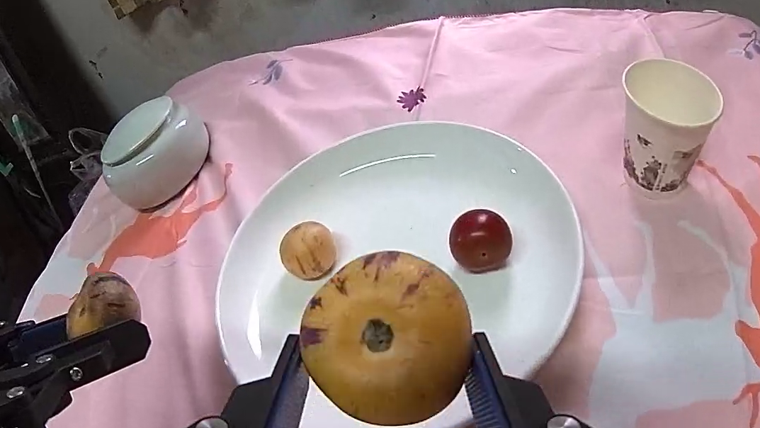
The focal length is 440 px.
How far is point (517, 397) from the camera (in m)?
0.087
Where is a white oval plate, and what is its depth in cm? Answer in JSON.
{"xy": [393, 186], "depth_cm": 36.0}
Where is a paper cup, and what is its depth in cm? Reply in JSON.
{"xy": [672, 100], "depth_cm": 25.5}
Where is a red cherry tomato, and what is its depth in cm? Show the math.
Position in the image: (479, 234)
Edge pixels: (449, 240), (512, 240)
Span in pixels = 512 - 449 = 63 px
True span ≈ 4.1 cm
Depth = focal length · true span / span in pixels = 440 · 4.1 / 63 = 28.6 cm
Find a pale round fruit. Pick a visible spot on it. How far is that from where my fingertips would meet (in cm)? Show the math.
Where the fingertips would meet: at (394, 356), depth ≈ 12.9 cm
Pale round fruit: at (307, 250), depth ≈ 30.7 cm
Ahead = object depth - fingertip depth = 30.7 - 12.9 = 17.8 cm
Right of the fingertips ≈ -6.0 cm
Down from the fingertips ≈ -2.6 cm
Distance = √(ahead² + right² + down²) = √(17.8² + (-6.0)² + (-2.6)²) = 19.0 cm
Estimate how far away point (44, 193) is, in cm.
128.8
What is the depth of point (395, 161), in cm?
36.6
